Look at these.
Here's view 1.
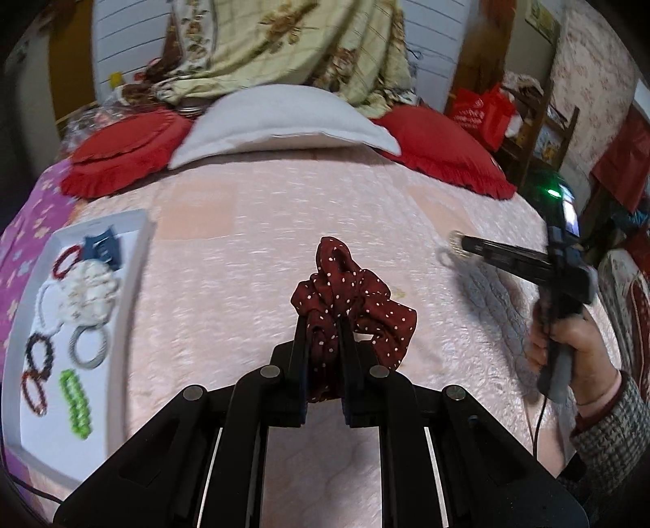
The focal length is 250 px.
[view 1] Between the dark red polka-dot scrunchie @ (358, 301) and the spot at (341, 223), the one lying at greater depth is the spot at (341, 223).
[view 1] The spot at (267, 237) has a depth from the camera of 29.7 cm.
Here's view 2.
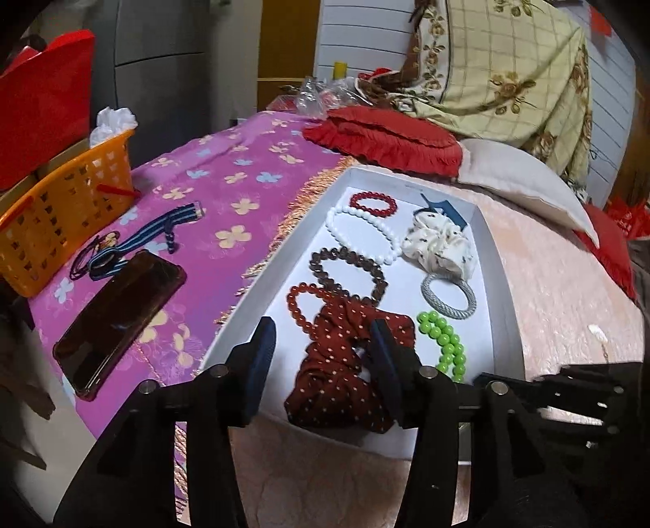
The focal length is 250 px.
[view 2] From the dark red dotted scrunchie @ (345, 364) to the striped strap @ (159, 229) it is 26.0 cm.
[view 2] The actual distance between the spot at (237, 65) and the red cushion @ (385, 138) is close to 127.0 cm.
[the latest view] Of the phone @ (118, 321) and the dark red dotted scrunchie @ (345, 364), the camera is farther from the phone.
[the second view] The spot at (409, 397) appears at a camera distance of 6.8 cm.
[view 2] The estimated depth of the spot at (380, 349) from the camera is 9.7 cm.
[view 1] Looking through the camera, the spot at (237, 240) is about 28.8 cm away.
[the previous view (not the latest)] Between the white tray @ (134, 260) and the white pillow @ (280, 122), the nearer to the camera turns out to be the white tray.
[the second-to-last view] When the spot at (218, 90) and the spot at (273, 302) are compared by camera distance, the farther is the spot at (218, 90).
